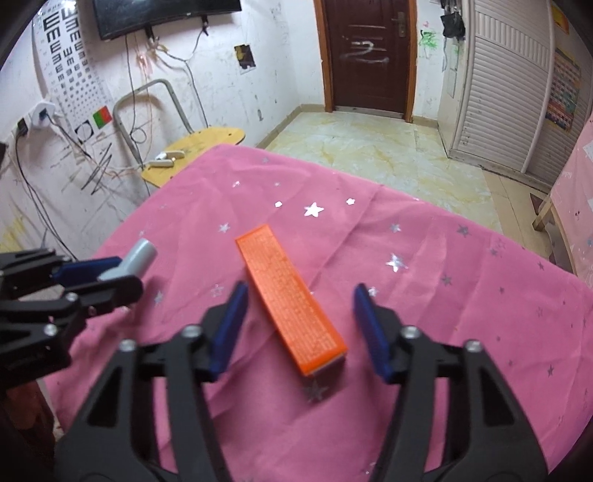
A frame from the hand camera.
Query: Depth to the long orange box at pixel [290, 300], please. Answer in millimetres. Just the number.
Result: 111
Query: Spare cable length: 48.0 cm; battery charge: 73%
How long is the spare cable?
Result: The spare cable is 48.0 cm long.
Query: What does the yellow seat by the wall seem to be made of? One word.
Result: Wood
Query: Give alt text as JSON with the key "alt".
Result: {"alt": "A long orange block on a pink cloth with silver stars, with black gripper fingers in front"}
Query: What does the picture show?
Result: A long orange block lies on a star-patterned pink cloth in front of black gripper fingers, in a room with marked white walls and a dark door.
